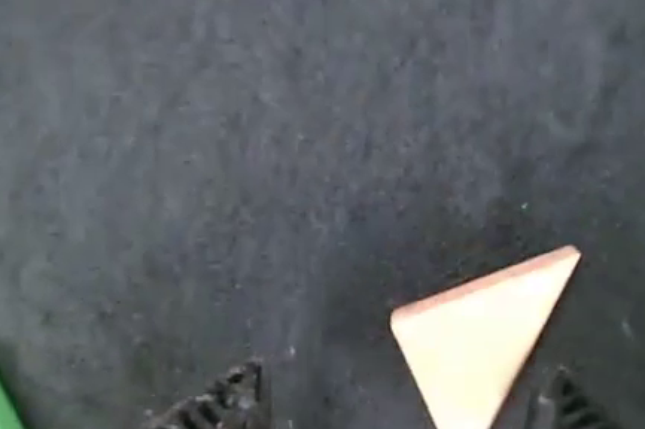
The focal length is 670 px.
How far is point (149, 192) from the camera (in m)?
0.135
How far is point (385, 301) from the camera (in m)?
0.137
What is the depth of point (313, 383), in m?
0.144
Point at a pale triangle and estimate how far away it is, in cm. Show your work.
Pixel: (478, 346)
Edges: (408, 304), (522, 365)
Apparent size = √((522 − 408)² + (365 − 304)²) = 129 px
Real size ≈ 2.5 cm
Depth = focal length × real size ÷ apparent size = 670 × 2.5 ÷ 129 = 13.0 cm
